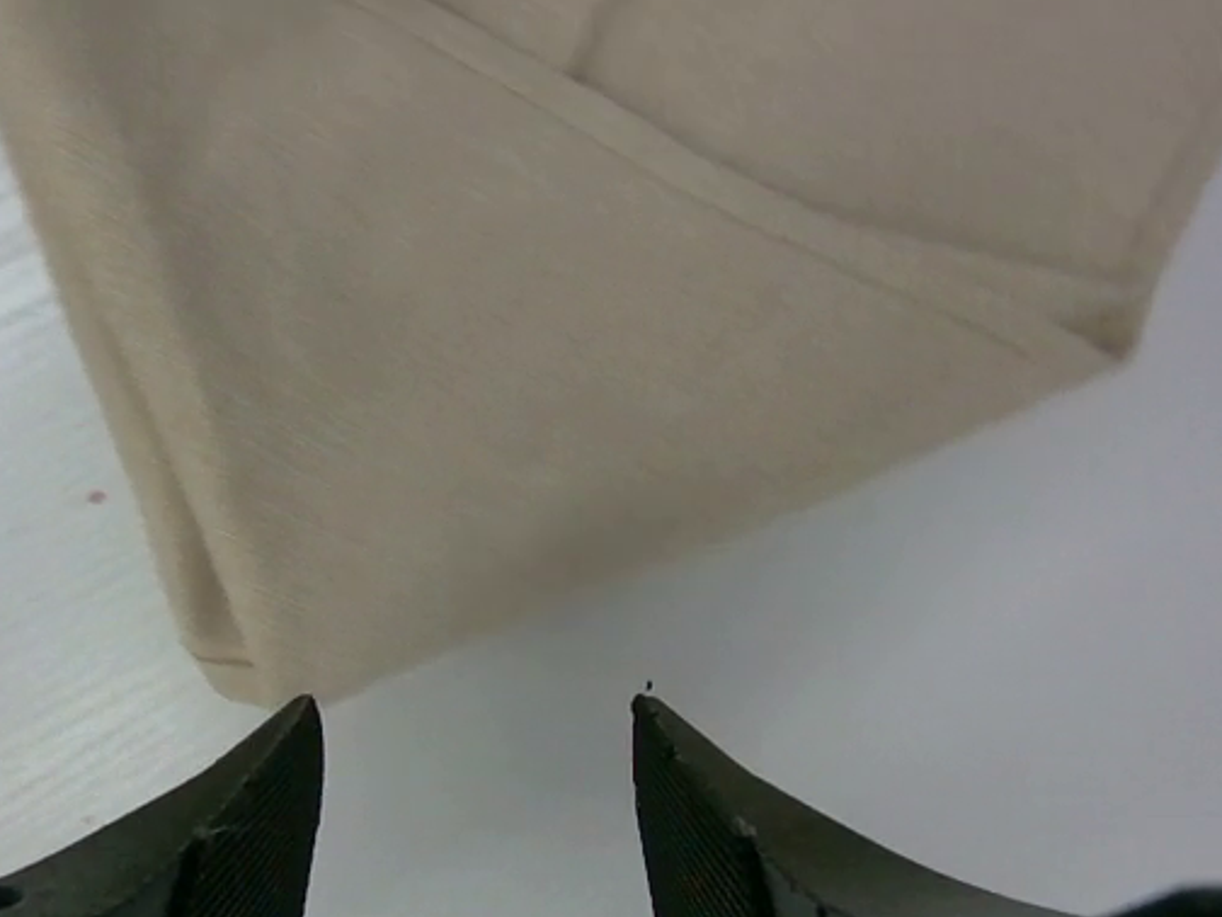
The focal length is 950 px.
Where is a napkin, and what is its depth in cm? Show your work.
Location: (563, 294)
Edge pixels: (78, 344), (1133, 344)
Span in the image = 1133 − 78 = 1055 px
Physical span ≈ 28.6 cm
Depth = focal length × physical span / span in the image = 950 × 28.6 / 1055 = 25.8 cm
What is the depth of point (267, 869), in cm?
10.9
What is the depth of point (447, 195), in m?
0.226
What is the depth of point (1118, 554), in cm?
28.5
